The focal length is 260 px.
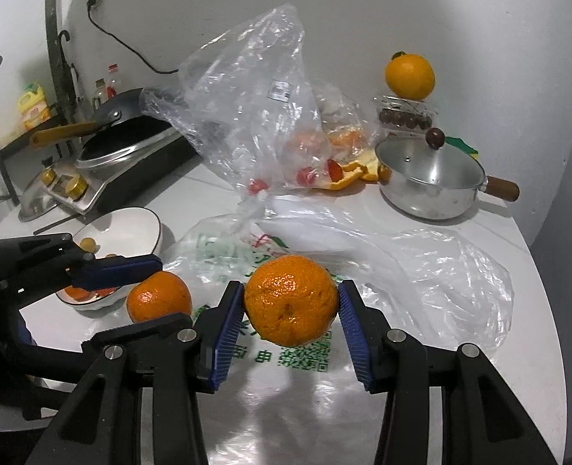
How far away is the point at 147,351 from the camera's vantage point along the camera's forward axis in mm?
74

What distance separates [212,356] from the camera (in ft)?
0.24

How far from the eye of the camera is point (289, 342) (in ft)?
0.35

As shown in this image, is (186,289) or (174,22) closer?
(186,289)

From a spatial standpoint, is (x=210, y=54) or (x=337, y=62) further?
(x=337, y=62)

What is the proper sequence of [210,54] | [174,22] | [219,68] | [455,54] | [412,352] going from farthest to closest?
[174,22] > [455,54] > [219,68] > [210,54] > [412,352]

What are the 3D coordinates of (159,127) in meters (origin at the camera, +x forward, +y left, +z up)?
(0.420, 0.244, 0.198)

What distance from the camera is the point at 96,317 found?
21.9 cm

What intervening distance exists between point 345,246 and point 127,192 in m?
0.36

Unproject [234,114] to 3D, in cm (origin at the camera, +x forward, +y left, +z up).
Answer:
(32.9, 7.4, 16.5)

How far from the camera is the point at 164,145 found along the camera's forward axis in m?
0.39

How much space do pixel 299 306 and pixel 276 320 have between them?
0.01 metres

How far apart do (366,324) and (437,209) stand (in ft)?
0.85

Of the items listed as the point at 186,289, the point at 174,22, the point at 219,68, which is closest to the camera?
the point at 186,289

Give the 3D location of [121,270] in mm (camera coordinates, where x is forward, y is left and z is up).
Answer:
(129, 98, -24)

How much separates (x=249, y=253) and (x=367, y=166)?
243 mm

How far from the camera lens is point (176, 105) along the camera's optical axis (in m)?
0.43

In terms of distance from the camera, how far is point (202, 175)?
45.1 centimetres

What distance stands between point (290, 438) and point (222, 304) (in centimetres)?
12.8

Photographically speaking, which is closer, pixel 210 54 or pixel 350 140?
pixel 210 54

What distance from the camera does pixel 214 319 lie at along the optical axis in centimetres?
9.0

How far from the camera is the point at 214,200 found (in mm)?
381

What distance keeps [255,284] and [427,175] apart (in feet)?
0.94
